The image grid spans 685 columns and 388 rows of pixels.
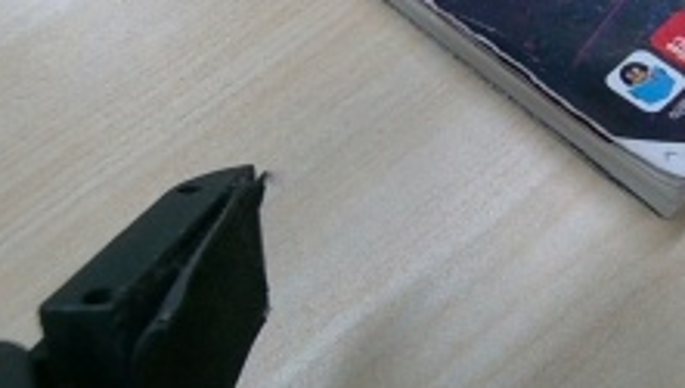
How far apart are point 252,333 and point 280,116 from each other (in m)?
0.070

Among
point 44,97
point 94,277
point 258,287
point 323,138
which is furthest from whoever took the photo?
point 44,97

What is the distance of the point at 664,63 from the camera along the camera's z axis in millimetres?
127

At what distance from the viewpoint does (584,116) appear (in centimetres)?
12.5

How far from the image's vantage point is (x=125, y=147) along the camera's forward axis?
0.159m

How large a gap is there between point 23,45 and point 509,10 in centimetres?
12.0

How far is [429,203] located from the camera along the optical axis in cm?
13.6

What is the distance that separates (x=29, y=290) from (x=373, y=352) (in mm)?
72

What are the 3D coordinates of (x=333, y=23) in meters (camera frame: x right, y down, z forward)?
(-0.002, -0.041, 0.161)

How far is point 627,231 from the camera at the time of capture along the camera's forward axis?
123 millimetres

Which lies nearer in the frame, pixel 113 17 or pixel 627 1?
pixel 627 1

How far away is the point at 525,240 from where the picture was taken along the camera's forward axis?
0.128 m

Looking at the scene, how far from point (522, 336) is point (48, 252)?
99mm

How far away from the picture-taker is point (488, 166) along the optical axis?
0.447ft

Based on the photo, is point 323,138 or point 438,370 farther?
point 323,138

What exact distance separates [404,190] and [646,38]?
0.060 m

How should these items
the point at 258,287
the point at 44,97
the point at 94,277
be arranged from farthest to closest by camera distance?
1. the point at 44,97
2. the point at 258,287
3. the point at 94,277

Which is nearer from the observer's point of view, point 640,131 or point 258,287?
point 258,287

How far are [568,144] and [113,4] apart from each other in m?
0.119

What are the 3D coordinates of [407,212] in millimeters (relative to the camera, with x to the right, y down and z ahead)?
(13, 4, 136)

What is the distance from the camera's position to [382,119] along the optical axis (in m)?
0.147

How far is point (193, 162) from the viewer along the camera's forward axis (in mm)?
153

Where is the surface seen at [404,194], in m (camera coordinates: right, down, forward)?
(0.013, 0.000, 0.138)
